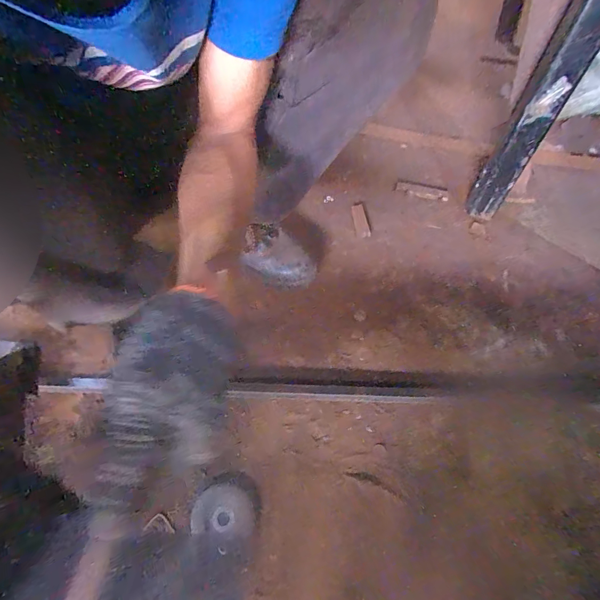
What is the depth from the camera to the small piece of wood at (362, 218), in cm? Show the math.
Opposite edges: (356, 203), (365, 238)
Physical size across the line of sight ~ 6.8 cm
Apparent size = sqrt((365 - 356)**2 + (238 - 203)**2) = 36 px
Focal length ~ 350 px
Distance = focal length * physical size / apparent size = 350 * 6.8 / 36 = 66.1 cm
